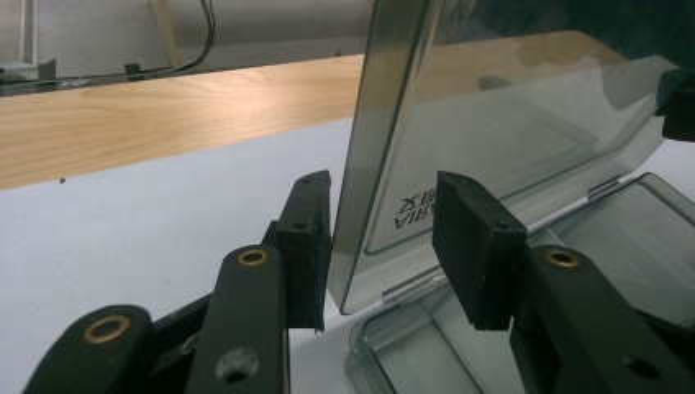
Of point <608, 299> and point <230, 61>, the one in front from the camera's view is point <608, 299>.
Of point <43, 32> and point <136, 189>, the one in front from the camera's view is point <136, 189>.
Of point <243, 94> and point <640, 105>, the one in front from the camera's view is point <640, 105>.
